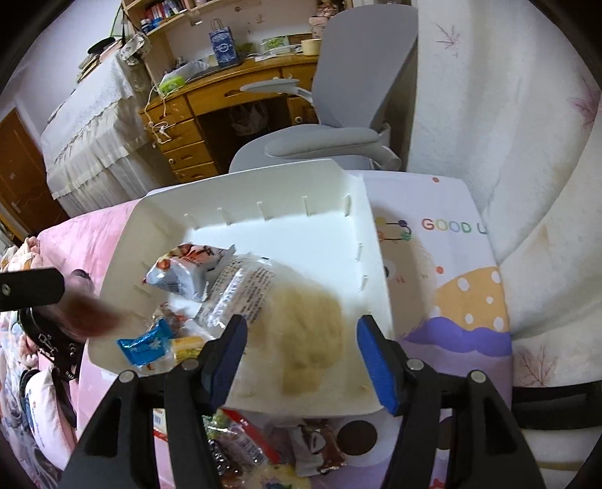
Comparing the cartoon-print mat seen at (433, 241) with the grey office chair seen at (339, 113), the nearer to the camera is the cartoon-print mat.
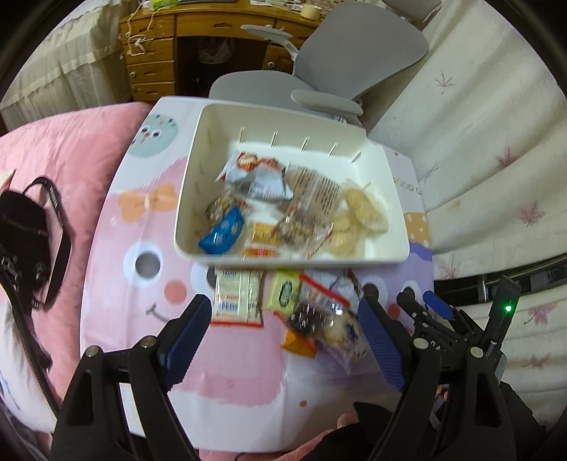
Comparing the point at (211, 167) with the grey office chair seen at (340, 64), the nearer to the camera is the point at (211, 167).
